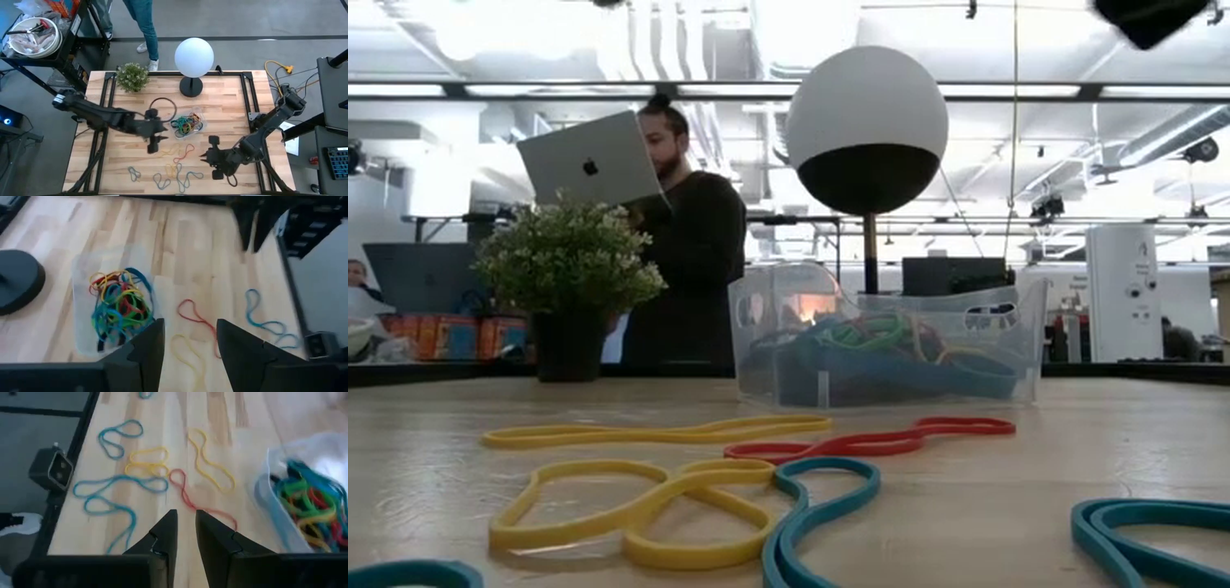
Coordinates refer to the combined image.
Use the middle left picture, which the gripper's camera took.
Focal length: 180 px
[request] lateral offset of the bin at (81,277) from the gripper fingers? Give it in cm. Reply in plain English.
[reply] I need to move sideways to line up with the bin at (81,277), and the move is 22.4 cm to the left.
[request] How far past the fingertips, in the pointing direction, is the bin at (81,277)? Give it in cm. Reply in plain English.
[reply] Along where the gripper points, the separation between its tips and the bin at (81,277) is 29.0 cm.
